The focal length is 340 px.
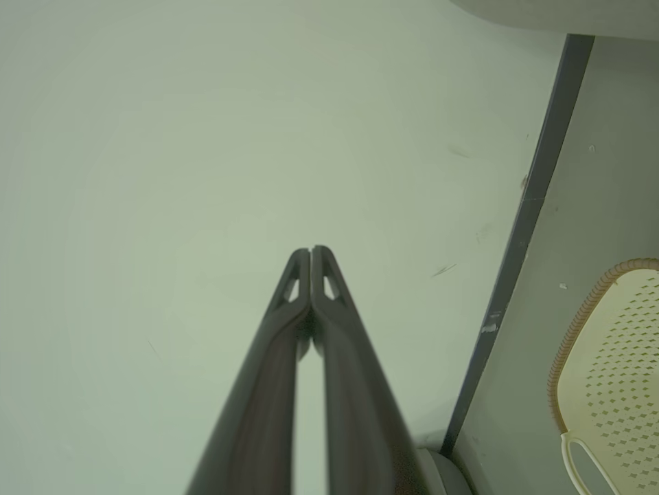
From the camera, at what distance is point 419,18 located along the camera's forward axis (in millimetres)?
447

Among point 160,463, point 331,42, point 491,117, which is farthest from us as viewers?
point 160,463

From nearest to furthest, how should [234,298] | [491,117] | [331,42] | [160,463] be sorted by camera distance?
1. [331,42]
2. [491,117]
3. [234,298]
4. [160,463]

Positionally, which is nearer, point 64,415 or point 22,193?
point 22,193

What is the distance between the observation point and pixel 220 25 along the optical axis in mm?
403

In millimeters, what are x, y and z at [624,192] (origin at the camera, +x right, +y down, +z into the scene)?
(409, -76, 500)

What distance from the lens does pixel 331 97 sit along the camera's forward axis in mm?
485

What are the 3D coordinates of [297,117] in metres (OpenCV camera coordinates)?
(-0.046, -0.187, 0.491)

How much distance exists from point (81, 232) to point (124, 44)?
0.30 metres

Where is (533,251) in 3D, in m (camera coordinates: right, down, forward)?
(0.397, 0.008, 0.702)

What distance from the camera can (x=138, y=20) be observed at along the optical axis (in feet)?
1.24

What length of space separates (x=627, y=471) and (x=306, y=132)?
60.0cm

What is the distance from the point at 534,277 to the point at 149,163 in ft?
2.41

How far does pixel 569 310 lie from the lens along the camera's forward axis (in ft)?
2.08

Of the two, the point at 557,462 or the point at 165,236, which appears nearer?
the point at 165,236

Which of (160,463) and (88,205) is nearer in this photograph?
(88,205)

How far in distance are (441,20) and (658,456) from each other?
0.61 m

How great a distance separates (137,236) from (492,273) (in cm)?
70.2

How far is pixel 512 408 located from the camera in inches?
33.32

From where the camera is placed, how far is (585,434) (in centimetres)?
46.7

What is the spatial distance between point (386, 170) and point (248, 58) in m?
0.27

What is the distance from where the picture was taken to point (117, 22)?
37.4cm

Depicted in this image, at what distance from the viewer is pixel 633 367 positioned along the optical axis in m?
0.47
